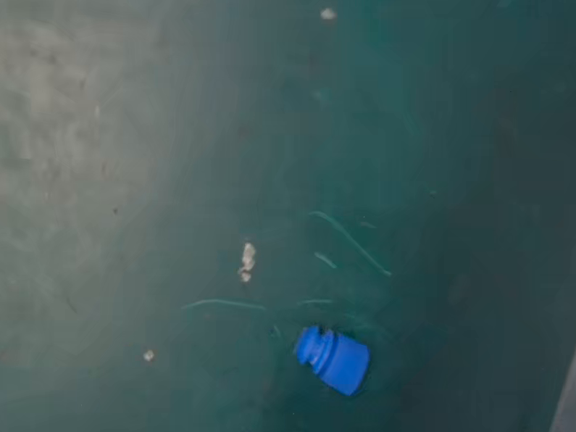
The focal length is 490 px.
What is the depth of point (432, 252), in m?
0.163
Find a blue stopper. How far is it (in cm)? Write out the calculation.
Position in the image: (337, 356)
Edges: (297, 341), (364, 374)
Span in the image = sqrt((364 - 297)**2 + (374 - 341)**2) = 75 px
Real span ~ 2.4 cm
Distance = focal length * real span / span in the image = 490 * 2.4 / 75 = 15.7 cm
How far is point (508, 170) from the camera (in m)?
0.163
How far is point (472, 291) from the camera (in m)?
0.164
